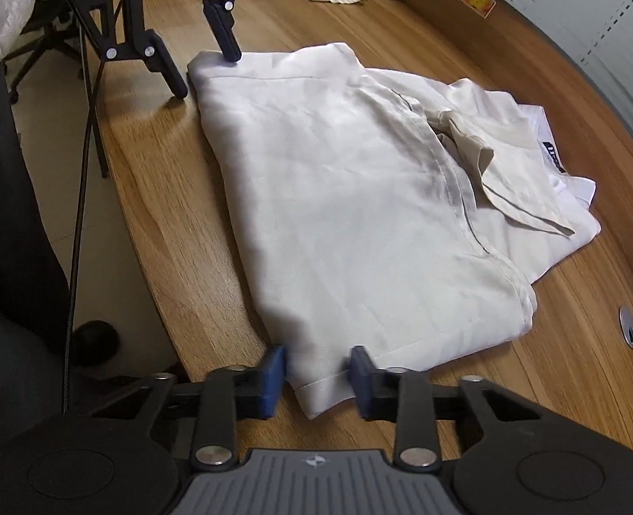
- distance from camera to the point at (203,67): 10.4 inches.
- distance from camera to the point at (301,480): 1.9 inches.
- distance from camera to the point at (570,75): 17.8 inches.
- distance from camera to the point at (377,212): 9.5 inches.
- distance from camera to the point at (51,127): 37.7 inches.
- distance from camera to the point at (393,29): 19.0 inches.
- the point at (570,75)–the point at (203,67) distance: 24.6 inches.
